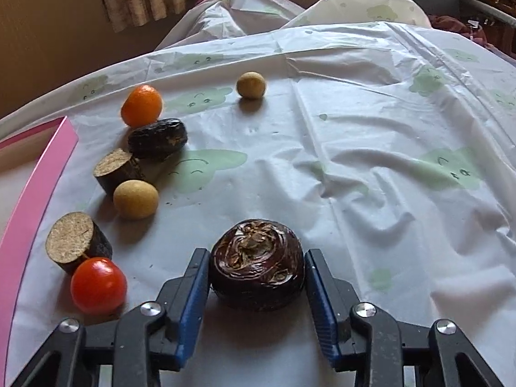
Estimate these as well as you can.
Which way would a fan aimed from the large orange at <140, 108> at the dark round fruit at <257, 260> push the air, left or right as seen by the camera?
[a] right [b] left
a
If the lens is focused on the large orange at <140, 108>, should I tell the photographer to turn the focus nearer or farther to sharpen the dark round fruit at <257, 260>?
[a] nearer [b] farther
a
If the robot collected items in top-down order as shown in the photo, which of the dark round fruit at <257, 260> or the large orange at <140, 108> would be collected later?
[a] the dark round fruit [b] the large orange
a
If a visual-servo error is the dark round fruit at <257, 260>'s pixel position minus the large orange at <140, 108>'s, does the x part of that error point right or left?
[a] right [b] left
a
